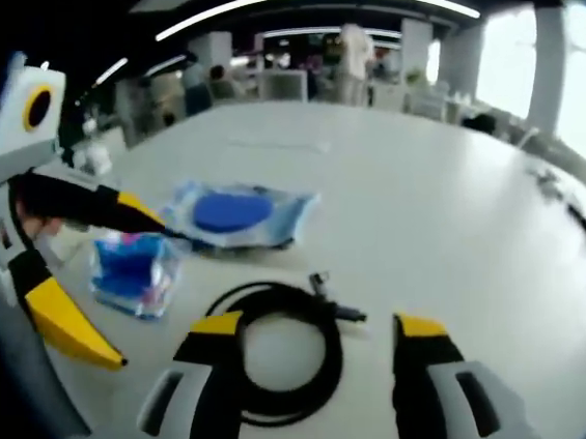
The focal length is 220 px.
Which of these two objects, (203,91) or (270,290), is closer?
(270,290)

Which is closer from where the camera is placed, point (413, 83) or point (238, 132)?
point (238, 132)

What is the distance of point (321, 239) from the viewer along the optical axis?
0.237 meters

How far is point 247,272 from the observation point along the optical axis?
0.207 m

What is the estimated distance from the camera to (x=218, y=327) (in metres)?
0.088

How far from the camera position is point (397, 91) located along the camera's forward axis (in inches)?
91.51

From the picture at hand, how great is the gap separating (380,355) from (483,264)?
0.563 ft

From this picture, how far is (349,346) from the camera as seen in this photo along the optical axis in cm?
14.4

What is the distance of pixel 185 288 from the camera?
193 mm

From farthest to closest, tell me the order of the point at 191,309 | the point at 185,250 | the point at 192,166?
1. the point at 192,166
2. the point at 185,250
3. the point at 191,309

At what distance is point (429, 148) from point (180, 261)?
22.41 inches

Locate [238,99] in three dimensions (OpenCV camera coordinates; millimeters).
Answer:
(-760, -1567, 2542)

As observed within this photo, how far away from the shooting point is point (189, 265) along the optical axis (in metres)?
0.216

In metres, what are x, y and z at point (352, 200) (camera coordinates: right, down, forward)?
(0.080, -0.026, 0.292)

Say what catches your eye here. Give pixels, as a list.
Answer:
- coiled cable (276, 351)

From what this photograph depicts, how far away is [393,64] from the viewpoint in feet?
13.037

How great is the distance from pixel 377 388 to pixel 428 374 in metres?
0.098

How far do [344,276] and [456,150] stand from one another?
537 millimetres
